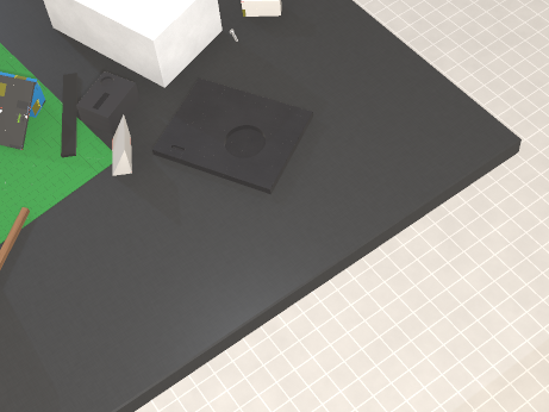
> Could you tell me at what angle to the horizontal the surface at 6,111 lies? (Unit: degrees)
39°
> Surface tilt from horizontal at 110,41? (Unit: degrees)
90°
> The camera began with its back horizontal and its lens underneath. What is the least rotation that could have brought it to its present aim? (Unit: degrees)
34°
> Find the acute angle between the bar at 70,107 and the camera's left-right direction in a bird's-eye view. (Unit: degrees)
83°
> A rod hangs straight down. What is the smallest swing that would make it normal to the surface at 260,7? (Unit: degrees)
90°
